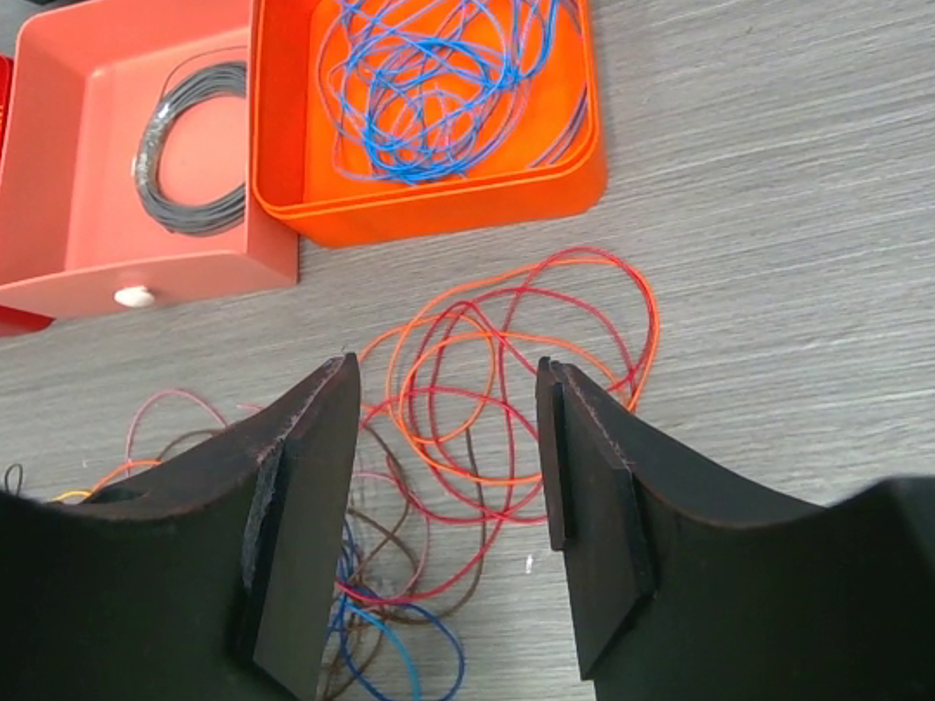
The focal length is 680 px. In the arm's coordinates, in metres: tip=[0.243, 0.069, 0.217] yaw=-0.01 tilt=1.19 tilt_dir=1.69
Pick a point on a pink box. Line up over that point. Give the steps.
Pink box: at (75, 241)
Going straight down, the gripper lands at: (586, 447)
Gap right in the picture ≈ -0.339 m
Gap up in the picture ≈ 0.145 m
Picture right, in the arm's axes = (cos(yaw), sin(yaw)) = (cos(-0.01), sin(-0.01)) = (1.000, -0.010)
Picture up, in the arm's axes = (-sin(yaw), cos(yaw)) = (0.010, 1.000)
Move = gap right × picture right + gap up × picture up = -0.339 × (1.000, -0.010) + 0.145 × (0.010, 1.000) = (-0.338, 0.148) m
Goal = tip + move = (0.243, 0.069) + (-0.338, 0.148) = (-0.095, 0.217) m
Length of the move = √((-0.338)² + 0.148²) = 0.369 m
Lined up to begin with (within 0.02 m)? 0.369 ≥ 0.02, so no
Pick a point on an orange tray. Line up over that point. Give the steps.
Orange tray: at (298, 186)
Going straight down, the gripper lands at: (586, 447)
Gap right in the picture ≈ -0.162 m
Gap up in the picture ≈ 0.155 m
Picture right, in the arm's axes = (cos(yaw), sin(yaw)) = (cos(-0.01), sin(-0.01)) = (1.000, -0.010)
Picture up, in the arm's axes = (-sin(yaw), cos(yaw)) = (0.010, 1.000)
Move = gap right × picture right + gap up × picture up = -0.162 × (1.000, -0.010) + 0.155 × (0.010, 1.000) = (-0.160, 0.157) m
Goal = tip + move = (0.243, 0.069) + (-0.160, 0.157) = (0.083, 0.226) m
Length of the move = √((-0.160)² + 0.157²) = 0.224 m
Lined up to begin with (within 0.02 m)? 0.224 ≥ 0.02, so no
